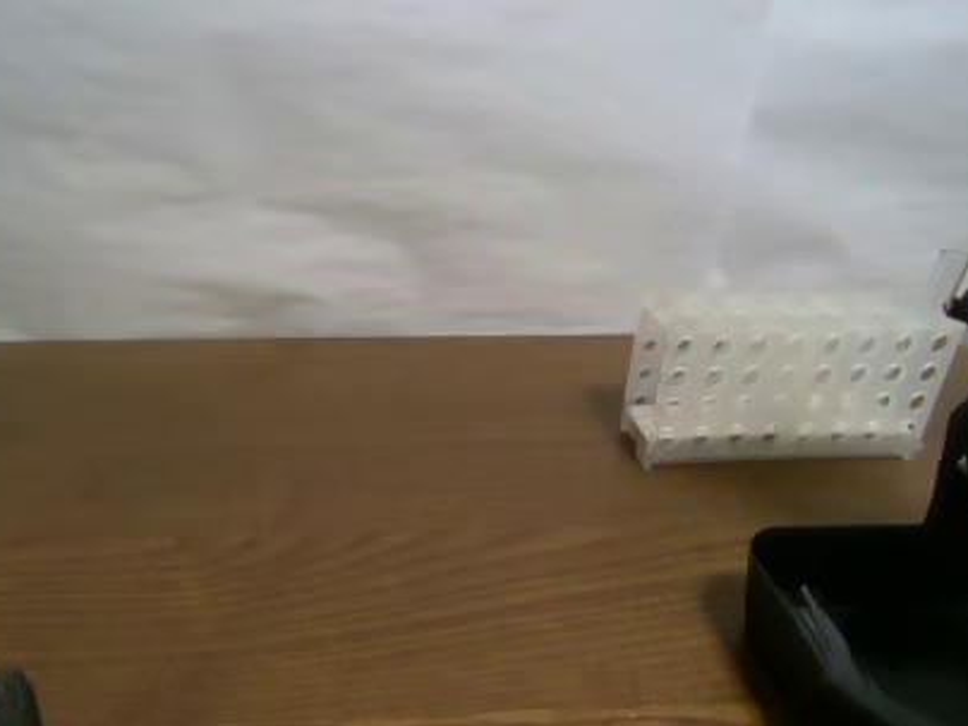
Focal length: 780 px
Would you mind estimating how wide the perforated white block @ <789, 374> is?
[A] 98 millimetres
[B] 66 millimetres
A

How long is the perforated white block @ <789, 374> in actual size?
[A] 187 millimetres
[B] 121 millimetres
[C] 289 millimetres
A

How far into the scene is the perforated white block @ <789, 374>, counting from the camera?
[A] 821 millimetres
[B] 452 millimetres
B

